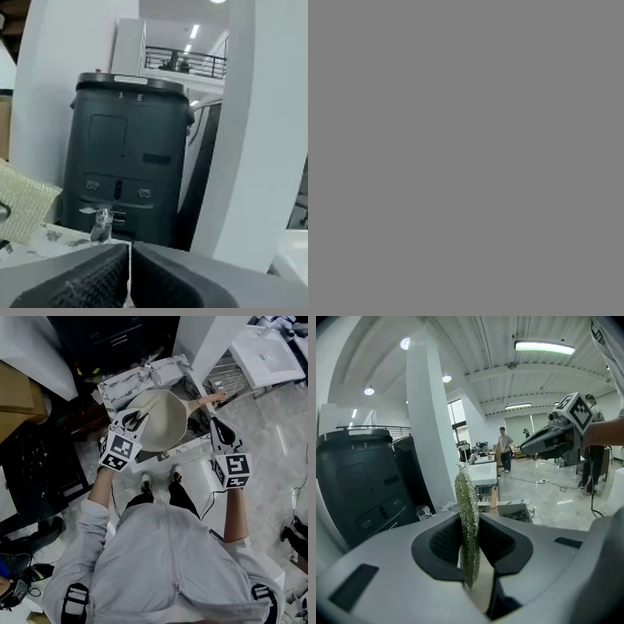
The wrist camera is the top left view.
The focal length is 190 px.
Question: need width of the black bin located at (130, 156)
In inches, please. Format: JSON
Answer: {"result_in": 21.0}

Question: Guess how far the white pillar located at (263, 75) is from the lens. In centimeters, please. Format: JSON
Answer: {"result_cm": 41.7}

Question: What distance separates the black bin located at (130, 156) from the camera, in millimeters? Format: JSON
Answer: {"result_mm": 814}

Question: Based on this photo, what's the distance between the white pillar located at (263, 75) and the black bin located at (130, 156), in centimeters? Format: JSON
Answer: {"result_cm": 57.2}

